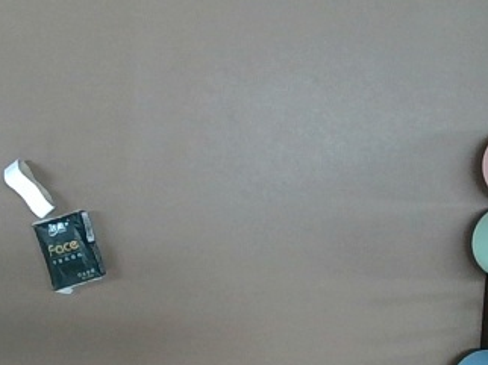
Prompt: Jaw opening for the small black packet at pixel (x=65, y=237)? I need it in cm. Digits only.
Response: 5.3

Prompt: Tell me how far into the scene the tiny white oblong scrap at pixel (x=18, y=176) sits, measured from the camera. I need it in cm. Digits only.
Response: 60.0

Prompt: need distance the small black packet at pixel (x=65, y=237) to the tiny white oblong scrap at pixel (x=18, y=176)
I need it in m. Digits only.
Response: 0.079

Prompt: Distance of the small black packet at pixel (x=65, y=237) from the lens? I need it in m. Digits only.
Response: 0.602

